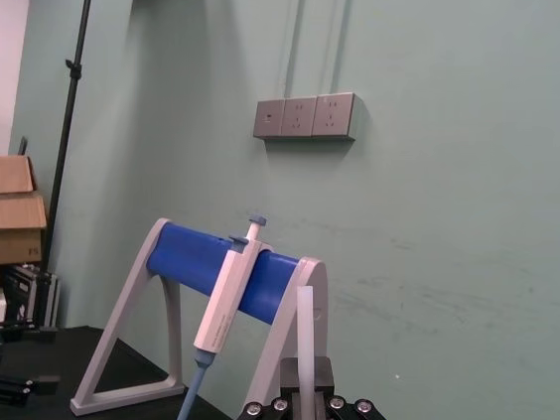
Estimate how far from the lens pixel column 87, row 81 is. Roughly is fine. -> That's 5 ft.
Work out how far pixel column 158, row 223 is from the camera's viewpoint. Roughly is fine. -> That's 2 ft.
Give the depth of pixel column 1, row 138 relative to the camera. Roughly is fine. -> The camera is 7 ft from pixel column 1, row 138.
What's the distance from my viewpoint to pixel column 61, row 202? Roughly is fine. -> Approximately 6 ft.
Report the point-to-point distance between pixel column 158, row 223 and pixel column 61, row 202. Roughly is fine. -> Close to 5 ft.
